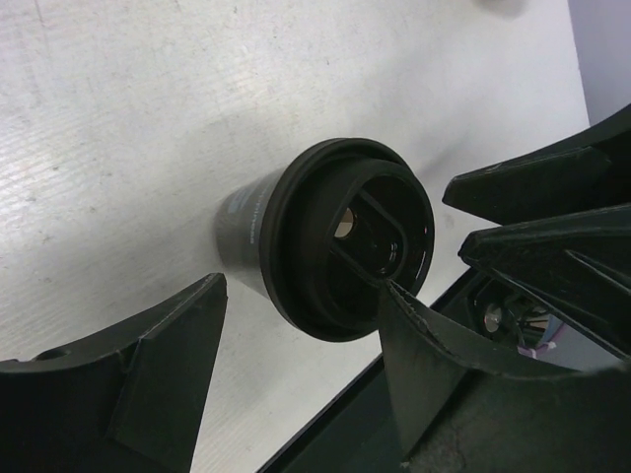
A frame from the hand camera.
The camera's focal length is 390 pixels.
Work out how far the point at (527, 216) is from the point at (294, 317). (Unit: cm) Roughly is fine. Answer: Roughly 14 cm.
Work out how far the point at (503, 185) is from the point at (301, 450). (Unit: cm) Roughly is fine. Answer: Roughly 22 cm.
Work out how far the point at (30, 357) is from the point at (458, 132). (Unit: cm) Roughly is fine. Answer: Roughly 36 cm.
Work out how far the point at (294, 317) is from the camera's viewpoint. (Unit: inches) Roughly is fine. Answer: Somewhere near 6 in.
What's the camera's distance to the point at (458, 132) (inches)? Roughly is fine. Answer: It's roughly 14 in from the lens.
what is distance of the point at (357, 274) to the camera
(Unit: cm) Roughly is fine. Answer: Roughly 16 cm.
